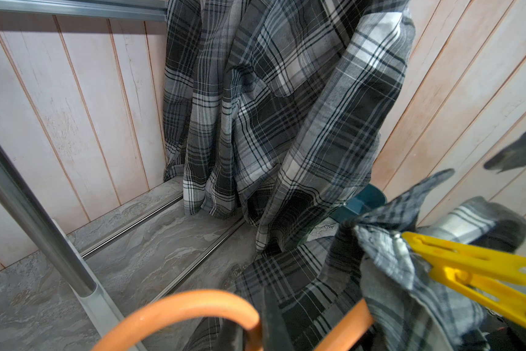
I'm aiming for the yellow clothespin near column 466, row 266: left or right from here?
right
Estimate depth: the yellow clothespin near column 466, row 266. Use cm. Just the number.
9.1
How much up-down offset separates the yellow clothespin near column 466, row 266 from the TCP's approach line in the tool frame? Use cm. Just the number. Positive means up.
+1.5
